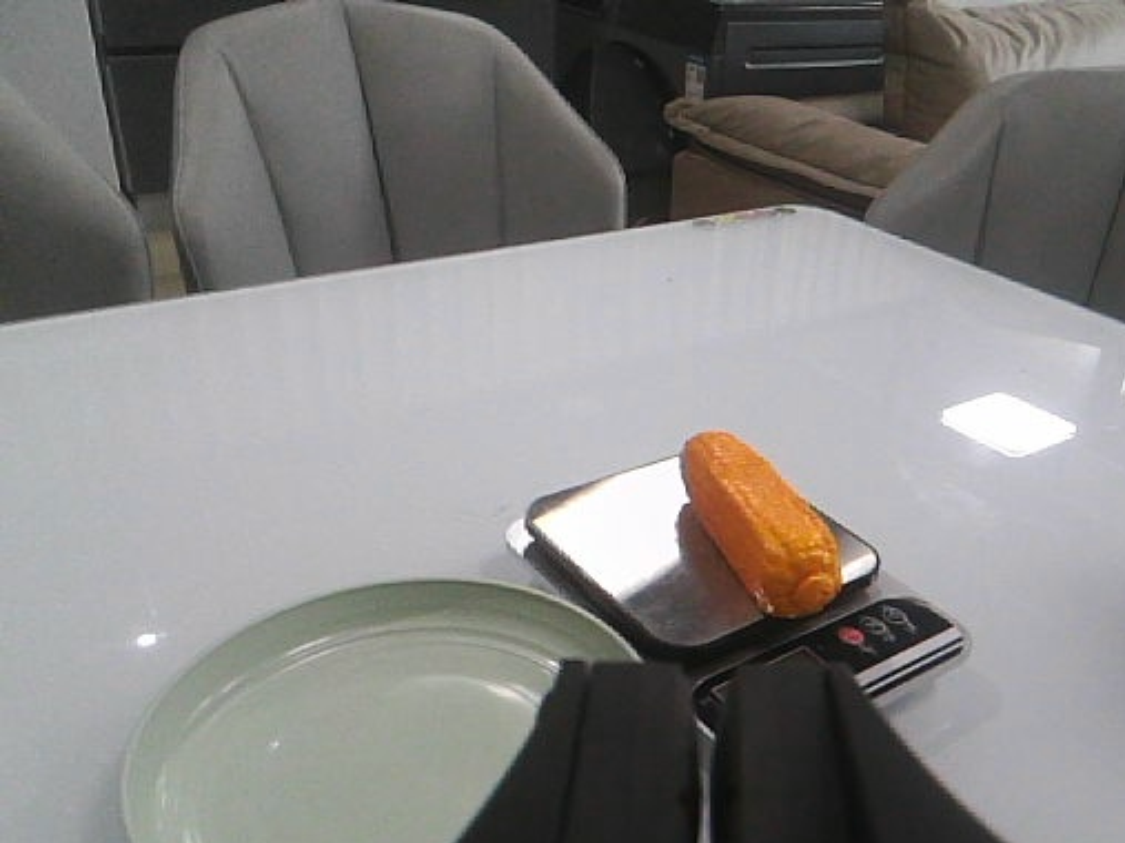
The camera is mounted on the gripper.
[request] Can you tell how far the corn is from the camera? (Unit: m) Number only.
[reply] 0.475
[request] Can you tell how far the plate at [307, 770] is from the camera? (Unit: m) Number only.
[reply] 0.428
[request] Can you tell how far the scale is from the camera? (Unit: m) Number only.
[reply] 0.528
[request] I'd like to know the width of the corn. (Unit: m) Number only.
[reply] 0.043
